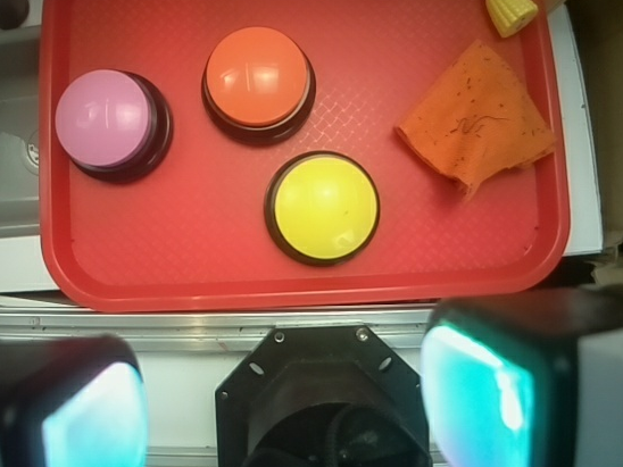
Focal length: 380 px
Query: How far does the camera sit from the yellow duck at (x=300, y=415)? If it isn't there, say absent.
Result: absent
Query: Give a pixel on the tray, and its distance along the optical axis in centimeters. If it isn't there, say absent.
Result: (x=169, y=275), 28.2 centimetres
